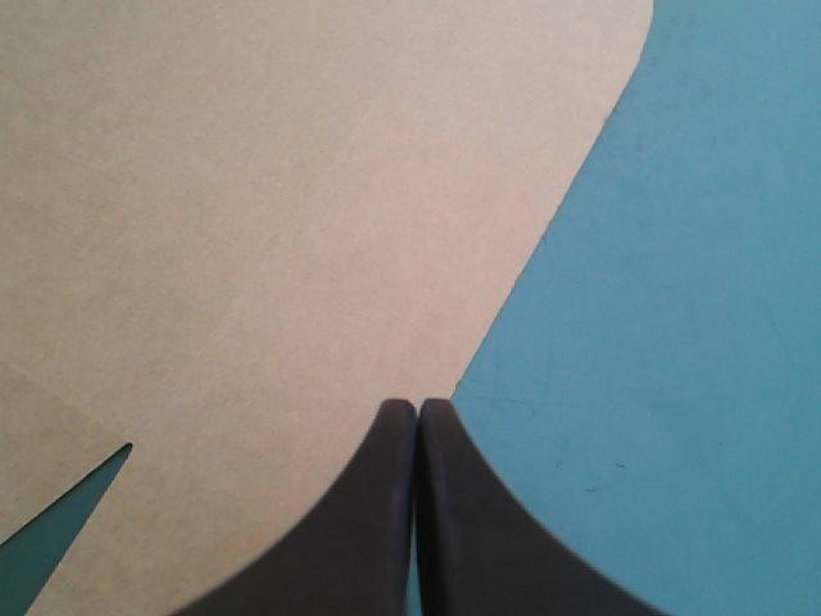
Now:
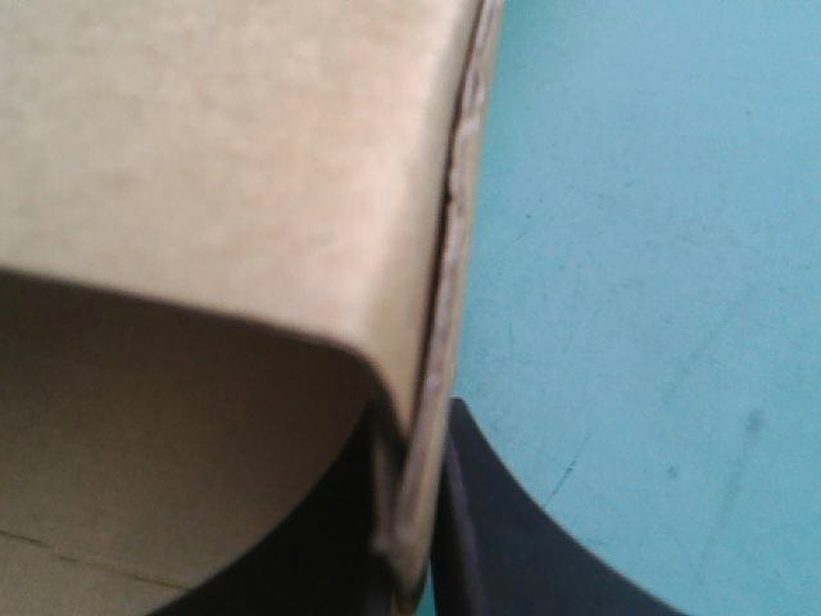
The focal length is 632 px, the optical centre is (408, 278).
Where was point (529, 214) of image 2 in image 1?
out of view
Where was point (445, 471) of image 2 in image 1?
on the gripper
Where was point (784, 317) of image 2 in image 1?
out of view
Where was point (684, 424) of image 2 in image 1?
[484, 25]
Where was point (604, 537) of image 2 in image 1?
[435, 94]
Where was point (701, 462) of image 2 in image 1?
[496, 47]
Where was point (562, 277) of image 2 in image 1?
out of view
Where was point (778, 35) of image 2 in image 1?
out of view
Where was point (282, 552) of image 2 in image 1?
on the gripper
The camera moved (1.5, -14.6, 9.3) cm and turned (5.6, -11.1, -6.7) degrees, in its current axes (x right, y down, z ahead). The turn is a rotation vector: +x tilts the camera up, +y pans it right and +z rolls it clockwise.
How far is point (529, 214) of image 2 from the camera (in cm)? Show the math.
Same point in image 1: out of view, so can't triangulate
Depth: about 27.4 cm
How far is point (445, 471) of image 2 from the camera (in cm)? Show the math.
Same point in image 1: it moves with the camera, so can't triangulate
Depth: about 9.4 cm
